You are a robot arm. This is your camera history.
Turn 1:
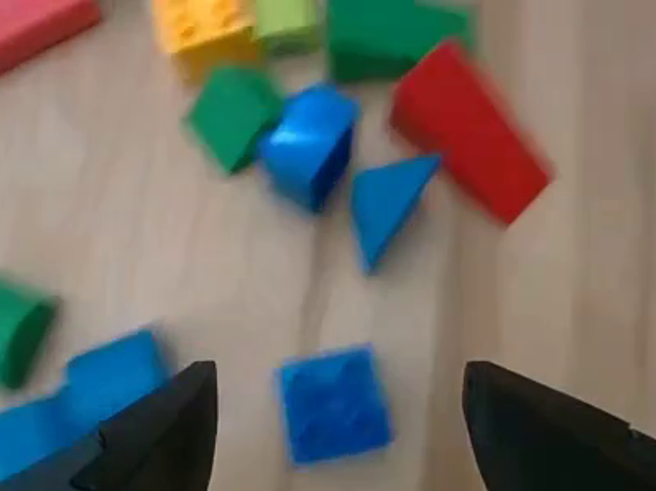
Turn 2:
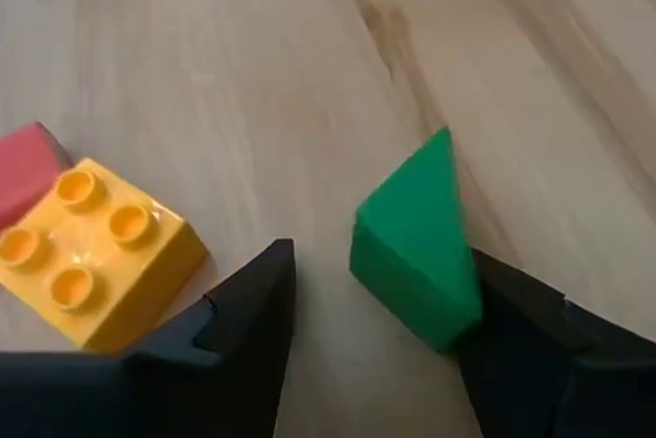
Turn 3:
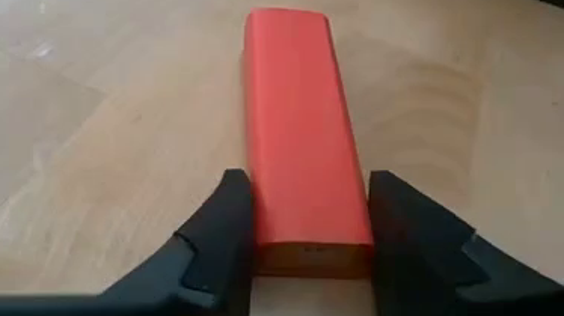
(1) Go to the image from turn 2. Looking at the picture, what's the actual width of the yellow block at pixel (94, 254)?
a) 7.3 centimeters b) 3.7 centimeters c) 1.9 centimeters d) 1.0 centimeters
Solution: b)
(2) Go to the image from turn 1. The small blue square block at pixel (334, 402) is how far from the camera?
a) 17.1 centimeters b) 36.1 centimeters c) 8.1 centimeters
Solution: a)
